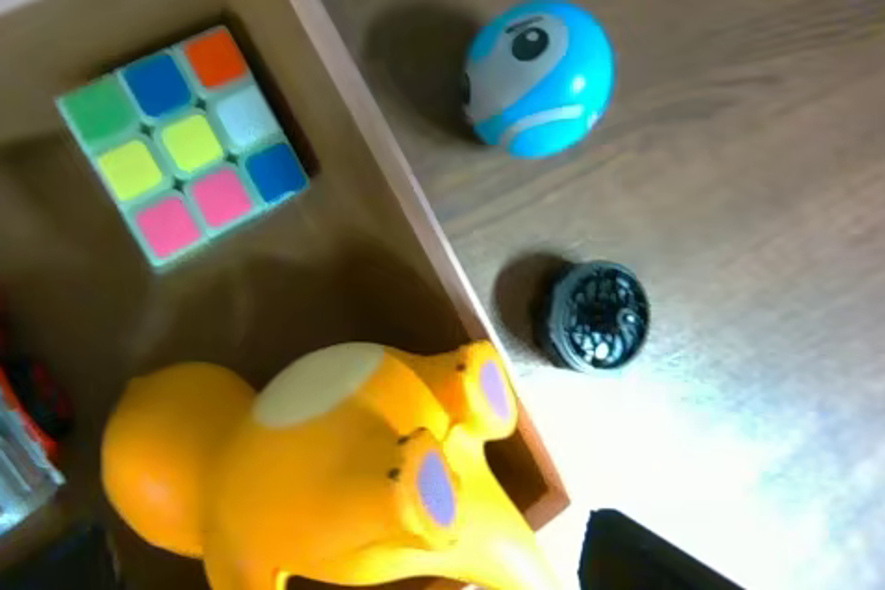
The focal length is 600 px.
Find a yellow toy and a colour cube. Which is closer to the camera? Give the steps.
Yellow toy: at (320, 479), depth ≈ 14.0 cm
Colour cube: at (175, 127), depth ≈ 18.2 cm
Depths: 14.0 < 18.2
Answer: yellow toy
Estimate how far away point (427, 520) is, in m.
0.128
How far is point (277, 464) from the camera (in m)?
0.148
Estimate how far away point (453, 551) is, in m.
0.140
